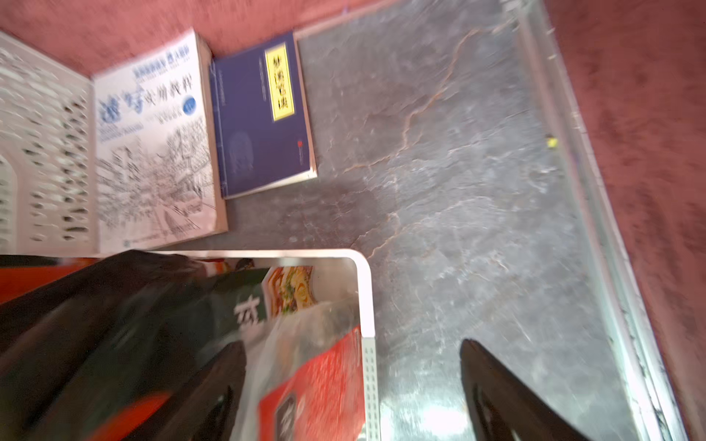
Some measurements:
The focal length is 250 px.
### If the sketch book at pixel (109, 170) were pushed sideways toward the image's middle, would it go left or right?
A) right
B) left
A)

### Which way should the wrist shift in the image, right or left, to go from hovering above the navy book at pixel (263, 133) to hovering above the sketch book at pixel (109, 170)?
A) left
B) right
A)

